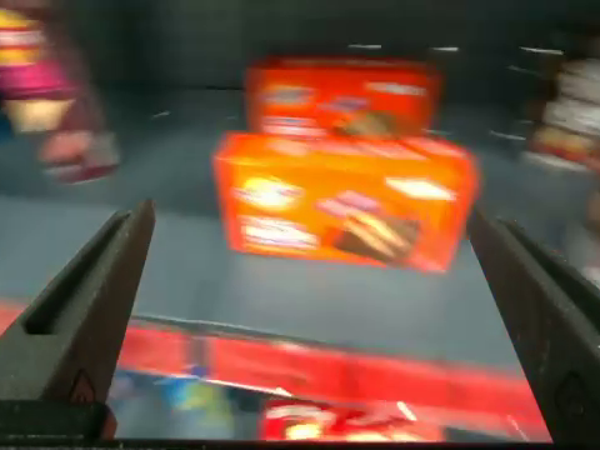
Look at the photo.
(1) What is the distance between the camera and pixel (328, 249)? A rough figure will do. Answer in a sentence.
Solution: The camera is 344 millimeters from pixel (328, 249).
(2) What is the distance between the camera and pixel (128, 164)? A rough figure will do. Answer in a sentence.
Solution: The camera is 475 millimeters from pixel (128, 164).
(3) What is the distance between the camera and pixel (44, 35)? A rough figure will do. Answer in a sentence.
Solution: The camera is 350 millimeters from pixel (44, 35).
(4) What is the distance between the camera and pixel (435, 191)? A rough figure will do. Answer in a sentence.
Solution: The camera is 296 millimeters from pixel (435, 191).
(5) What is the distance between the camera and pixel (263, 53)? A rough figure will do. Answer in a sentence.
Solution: The camera is 447 millimeters from pixel (263, 53).
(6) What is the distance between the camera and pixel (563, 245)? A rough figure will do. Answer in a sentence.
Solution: The camera is 381 millimeters from pixel (563, 245).
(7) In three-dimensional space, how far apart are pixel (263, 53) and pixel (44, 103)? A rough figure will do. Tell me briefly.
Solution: Around 226 millimeters.
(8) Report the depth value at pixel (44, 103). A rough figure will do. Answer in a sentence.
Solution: The depth is 382 millimeters.
